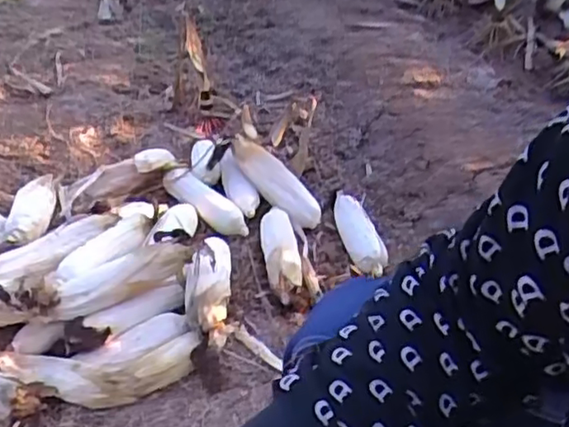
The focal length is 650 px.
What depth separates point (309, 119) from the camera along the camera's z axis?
154.0cm

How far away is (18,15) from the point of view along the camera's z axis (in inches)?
82.39

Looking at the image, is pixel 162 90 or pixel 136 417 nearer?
pixel 136 417

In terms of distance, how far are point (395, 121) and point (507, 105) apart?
0.841 ft

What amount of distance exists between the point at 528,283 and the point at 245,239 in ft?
3.071

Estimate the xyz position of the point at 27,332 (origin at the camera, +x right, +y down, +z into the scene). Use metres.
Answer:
(-0.405, 0.188, 1.019)

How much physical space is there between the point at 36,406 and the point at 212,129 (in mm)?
817

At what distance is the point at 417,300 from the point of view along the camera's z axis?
1.354ft

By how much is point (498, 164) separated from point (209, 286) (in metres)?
0.614

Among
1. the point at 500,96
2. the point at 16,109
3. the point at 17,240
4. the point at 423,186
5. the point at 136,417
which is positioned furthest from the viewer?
the point at 16,109

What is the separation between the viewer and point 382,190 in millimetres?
1341

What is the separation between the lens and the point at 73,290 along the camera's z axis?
1.010m

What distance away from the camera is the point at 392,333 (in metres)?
0.406

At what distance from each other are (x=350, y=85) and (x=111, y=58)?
76.3 centimetres

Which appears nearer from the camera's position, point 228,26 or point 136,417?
point 136,417

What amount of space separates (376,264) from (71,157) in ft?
2.483

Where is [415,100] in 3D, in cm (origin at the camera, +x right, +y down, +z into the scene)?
(29.7, -25.5, 146.5)

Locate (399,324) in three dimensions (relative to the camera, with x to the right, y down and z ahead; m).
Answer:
(0.072, 0.070, 0.409)

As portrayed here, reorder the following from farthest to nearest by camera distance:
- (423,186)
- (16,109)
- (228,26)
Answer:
(228,26)
(16,109)
(423,186)

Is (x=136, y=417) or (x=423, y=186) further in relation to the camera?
(x=423, y=186)

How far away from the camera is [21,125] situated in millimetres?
1579

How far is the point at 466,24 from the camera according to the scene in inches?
74.36

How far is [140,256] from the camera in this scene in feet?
3.408
